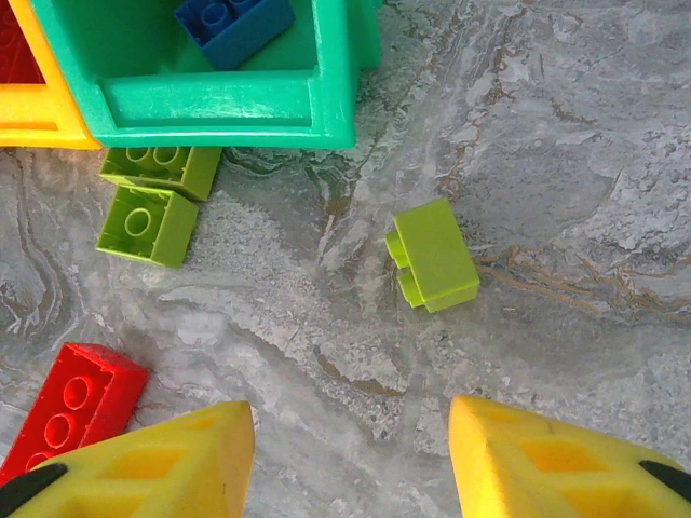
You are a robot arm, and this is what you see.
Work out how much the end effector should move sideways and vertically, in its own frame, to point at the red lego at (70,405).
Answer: 11.3 cm to the left, 5.4 cm down
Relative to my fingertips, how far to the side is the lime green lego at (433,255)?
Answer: 2.7 cm to the right
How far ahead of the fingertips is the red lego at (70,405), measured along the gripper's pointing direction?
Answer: 6.0 cm
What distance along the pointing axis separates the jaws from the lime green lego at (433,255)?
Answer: 5.6 cm
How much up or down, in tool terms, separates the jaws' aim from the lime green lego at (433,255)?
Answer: 1.4 cm up
